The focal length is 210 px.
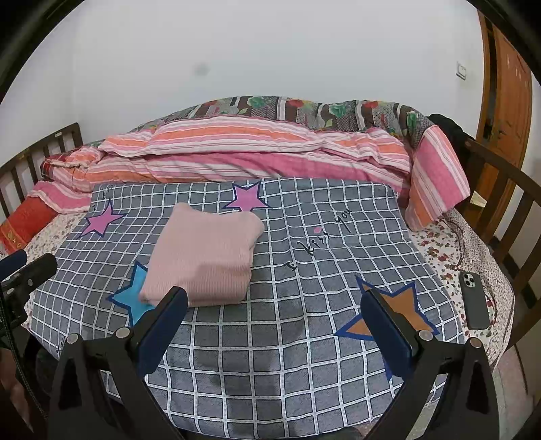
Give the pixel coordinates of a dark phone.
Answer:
(475, 301)

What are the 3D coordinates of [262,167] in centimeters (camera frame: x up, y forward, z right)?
(17.4, 55.4, -3.3)

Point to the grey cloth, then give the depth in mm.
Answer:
(304,338), 265 mm

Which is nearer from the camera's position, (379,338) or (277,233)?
(379,338)

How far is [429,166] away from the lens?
0.432m

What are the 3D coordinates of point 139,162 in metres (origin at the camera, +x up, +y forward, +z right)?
(0.222, 0.551, -0.439)

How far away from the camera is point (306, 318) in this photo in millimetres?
287

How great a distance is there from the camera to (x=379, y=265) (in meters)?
0.386

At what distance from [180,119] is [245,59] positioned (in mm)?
330

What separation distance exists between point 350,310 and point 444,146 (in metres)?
0.523

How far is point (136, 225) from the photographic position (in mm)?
482

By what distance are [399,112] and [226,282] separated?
0.679 metres

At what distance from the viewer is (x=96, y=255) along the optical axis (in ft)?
1.207

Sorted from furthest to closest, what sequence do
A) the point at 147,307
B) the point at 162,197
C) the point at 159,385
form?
the point at 162,197 > the point at 147,307 > the point at 159,385

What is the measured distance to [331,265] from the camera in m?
0.380

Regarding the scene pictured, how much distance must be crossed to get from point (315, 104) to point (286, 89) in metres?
0.116

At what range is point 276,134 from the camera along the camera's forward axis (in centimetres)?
55.9

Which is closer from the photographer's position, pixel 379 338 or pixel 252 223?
pixel 379 338

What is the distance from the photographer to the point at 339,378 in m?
0.225
